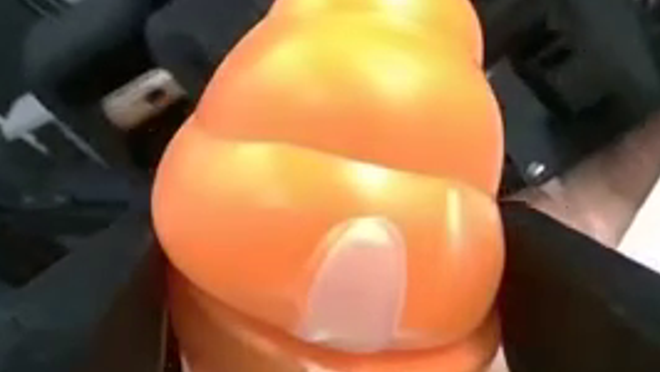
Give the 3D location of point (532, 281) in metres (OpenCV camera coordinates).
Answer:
(0.022, 0.010, 0.094)

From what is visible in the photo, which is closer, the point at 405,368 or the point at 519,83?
the point at 405,368

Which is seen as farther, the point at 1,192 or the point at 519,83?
the point at 519,83

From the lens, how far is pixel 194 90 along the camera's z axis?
0.652 ft

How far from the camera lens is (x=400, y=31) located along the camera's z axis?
0.293 ft

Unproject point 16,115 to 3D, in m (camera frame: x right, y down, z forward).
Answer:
(-0.704, -0.158, 1.741)

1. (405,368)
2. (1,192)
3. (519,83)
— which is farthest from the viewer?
(519,83)

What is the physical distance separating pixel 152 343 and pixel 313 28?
4.1 centimetres

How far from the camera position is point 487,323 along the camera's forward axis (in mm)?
100

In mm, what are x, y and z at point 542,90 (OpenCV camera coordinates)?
(137, -63, 532)

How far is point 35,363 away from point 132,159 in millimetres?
166

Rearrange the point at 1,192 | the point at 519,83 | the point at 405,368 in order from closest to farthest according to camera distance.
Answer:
the point at 405,368
the point at 1,192
the point at 519,83

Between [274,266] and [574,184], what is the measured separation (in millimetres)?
479

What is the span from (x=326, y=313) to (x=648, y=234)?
42.8cm

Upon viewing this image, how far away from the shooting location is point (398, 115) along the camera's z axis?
0.085 metres

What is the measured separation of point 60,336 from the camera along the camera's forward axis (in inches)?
2.72

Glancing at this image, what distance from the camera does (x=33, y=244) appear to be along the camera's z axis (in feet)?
1.742

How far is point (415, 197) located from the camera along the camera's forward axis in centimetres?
8.6

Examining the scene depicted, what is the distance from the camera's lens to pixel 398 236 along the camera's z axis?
84 mm

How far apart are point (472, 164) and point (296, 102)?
2.1cm

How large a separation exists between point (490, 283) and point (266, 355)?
26 millimetres

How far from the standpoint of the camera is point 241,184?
8.6cm
